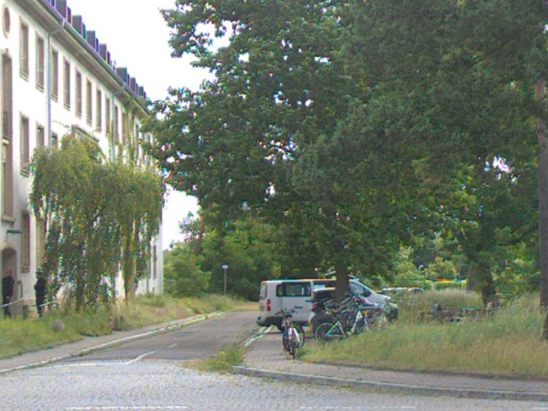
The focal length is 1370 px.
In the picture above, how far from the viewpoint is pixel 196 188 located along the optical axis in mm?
40582

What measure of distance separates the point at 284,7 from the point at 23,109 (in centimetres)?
1569

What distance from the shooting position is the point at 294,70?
38.8m

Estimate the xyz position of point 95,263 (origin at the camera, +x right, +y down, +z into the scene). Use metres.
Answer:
(-6.72, 2.11, 52.41)

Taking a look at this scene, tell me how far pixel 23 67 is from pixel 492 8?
32415 mm

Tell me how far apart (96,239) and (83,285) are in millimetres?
1694

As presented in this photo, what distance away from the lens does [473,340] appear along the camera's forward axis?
2845cm

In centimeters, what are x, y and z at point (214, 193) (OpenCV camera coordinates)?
(-170, -34, 4019)

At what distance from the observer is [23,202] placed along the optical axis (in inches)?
2072

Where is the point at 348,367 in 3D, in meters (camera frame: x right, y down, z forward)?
(1.36, 2.82, 24.93)

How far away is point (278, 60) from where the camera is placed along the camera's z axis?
3964 centimetres

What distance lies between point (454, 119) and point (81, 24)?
4719 centimetres

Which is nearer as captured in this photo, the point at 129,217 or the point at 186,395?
the point at 186,395

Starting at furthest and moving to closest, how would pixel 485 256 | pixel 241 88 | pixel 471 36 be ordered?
pixel 485 256 → pixel 241 88 → pixel 471 36

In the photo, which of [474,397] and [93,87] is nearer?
[474,397]

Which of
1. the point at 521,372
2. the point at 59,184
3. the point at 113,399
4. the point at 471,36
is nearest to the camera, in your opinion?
the point at 113,399

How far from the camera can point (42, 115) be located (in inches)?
2230

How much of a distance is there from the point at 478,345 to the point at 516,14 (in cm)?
615

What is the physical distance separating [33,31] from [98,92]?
16300mm

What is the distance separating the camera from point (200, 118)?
42.3 m

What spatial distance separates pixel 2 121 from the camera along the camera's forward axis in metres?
49.7

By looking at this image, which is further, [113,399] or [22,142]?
[22,142]

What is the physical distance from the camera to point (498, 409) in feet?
54.1
